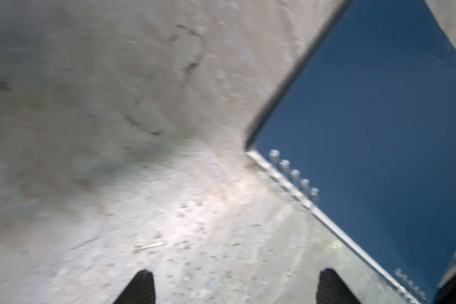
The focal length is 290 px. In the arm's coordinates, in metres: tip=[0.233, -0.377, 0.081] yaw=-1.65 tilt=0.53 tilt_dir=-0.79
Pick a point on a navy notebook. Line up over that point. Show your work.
Navy notebook: pixel (379, 138)
Spot straight below the gripper: (189, 199)
Gap right in the image: about 0.137 m
Gap up in the image: about 0.025 m
Image right, in the arm's axes = (cos(yaw), sin(yaw)) = (cos(-1.65), sin(-1.65)) = (-0.079, -0.997)
Image up, in the arm's axes = (-sin(yaw), cos(yaw)) = (0.997, -0.079)
Move = gap right * image right + gap up * image up = 0.137 * (-0.079, -0.997) + 0.025 * (0.997, -0.079) = (0.014, -0.139) m
Target = tip + move = (0.233, -0.377) + (0.014, -0.139) = (0.247, -0.516) m
Length of the move = sqrt(0.014^2 + (-0.139)^2) = 0.140 m
Lined up before moving (within 0.02 m)? 0.140 >= 0.02, so no
